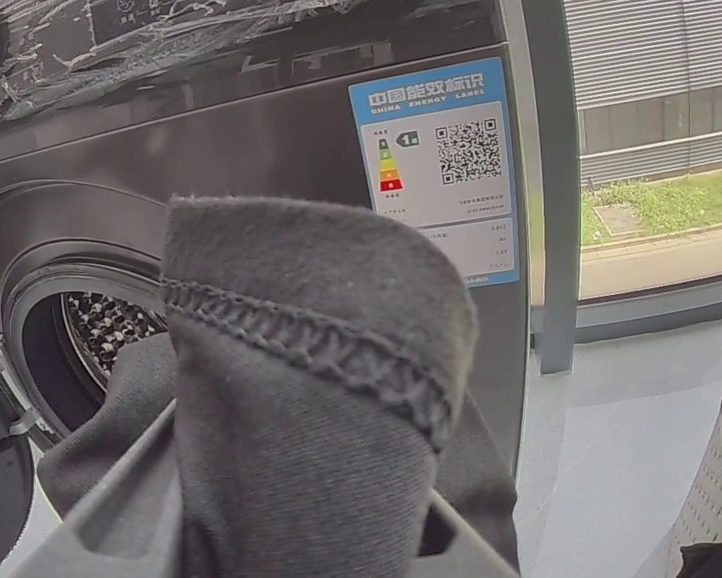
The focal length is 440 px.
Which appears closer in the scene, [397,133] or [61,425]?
[397,133]

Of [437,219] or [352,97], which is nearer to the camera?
[352,97]

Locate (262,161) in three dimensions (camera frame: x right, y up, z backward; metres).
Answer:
(-0.046, 0.060, -0.203)

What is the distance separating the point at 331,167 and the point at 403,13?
0.253 feet

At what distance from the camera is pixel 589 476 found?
0.74 metres

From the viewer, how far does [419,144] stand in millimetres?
191

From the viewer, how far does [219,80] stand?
179 mm

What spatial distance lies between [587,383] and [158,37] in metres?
0.98

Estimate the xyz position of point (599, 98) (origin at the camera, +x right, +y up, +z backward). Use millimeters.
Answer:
(463, 323, -753)

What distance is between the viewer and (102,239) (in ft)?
0.85

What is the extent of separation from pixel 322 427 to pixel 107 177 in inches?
8.67

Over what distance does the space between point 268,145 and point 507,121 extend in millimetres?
109

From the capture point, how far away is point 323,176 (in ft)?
0.67

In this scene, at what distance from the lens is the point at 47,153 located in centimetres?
21.4

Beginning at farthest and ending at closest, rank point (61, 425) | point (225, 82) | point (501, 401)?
point (61, 425) → point (501, 401) → point (225, 82)

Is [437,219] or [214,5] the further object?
[437,219]

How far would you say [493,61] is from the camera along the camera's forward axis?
0.17 meters

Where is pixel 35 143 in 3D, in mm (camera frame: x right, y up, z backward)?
(-198, 81, -212)

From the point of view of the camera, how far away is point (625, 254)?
0.94 meters

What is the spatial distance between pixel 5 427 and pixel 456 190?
1.639 ft

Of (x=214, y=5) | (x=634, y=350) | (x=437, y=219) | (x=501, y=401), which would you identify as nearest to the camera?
(x=214, y=5)

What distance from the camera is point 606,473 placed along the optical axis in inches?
29.04
